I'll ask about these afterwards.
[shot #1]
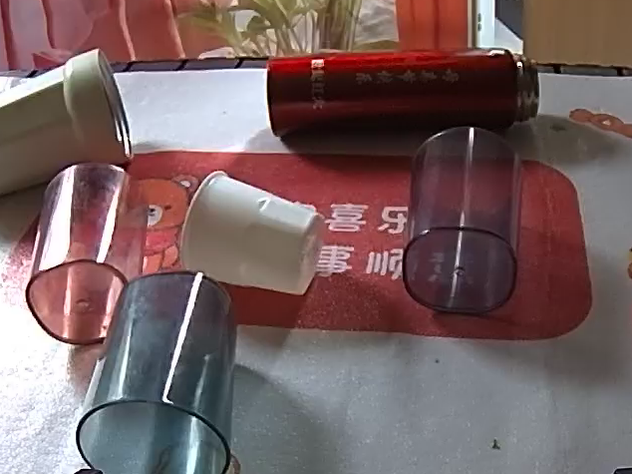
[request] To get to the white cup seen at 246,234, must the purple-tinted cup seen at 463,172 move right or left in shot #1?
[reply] left
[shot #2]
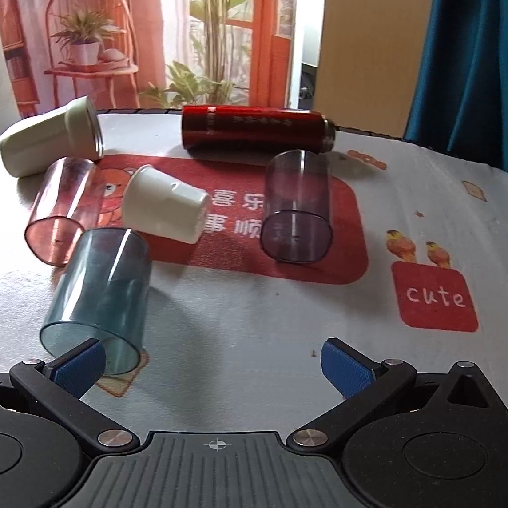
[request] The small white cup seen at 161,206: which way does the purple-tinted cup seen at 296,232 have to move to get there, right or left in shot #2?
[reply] left
